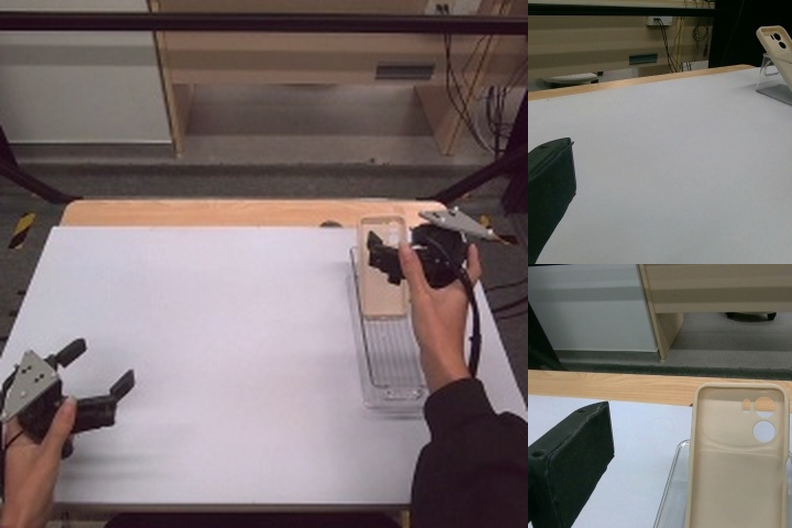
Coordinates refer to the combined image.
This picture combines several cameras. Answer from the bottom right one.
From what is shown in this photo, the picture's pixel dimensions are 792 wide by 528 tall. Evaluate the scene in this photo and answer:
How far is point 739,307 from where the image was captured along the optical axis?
4.059 ft

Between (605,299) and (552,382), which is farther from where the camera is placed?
(605,299)

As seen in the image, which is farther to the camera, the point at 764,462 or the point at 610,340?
the point at 610,340

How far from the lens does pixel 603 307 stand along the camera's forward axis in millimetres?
1485

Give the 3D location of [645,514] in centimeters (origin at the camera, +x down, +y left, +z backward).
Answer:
(12.1, 1.4, -24.9)

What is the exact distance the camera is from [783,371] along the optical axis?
1310mm

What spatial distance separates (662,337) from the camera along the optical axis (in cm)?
157.7

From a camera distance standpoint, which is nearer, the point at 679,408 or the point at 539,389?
the point at 679,408

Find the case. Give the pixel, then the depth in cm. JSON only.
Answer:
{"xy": [738, 457], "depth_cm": 19.6}

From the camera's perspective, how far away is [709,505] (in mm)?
194

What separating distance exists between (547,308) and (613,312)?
0.45m

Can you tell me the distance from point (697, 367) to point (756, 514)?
134.5cm

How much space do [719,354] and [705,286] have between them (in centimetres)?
46.7

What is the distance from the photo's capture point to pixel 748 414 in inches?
7.89

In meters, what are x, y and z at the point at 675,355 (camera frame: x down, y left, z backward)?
(-0.275, -0.114, -1.642)

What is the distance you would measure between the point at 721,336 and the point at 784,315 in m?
0.59

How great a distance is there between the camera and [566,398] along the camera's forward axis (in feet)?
1.41

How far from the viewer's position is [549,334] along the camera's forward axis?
5.798 feet
